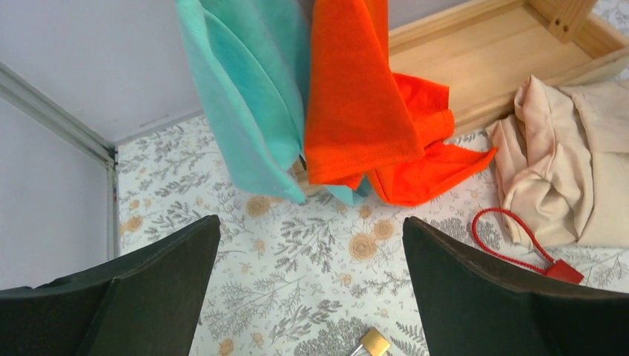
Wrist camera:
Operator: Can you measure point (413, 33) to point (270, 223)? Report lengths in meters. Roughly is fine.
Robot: roughly 0.45 meters
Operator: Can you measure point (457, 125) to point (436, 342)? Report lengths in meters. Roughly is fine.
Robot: roughly 0.44 meters
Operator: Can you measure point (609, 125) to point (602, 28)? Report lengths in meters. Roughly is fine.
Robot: roughly 0.22 meters
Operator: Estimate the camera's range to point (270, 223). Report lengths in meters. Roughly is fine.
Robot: roughly 0.51 meters
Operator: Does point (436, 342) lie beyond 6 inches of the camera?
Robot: no
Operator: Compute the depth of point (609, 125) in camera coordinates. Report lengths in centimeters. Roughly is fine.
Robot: roughly 42 centimeters
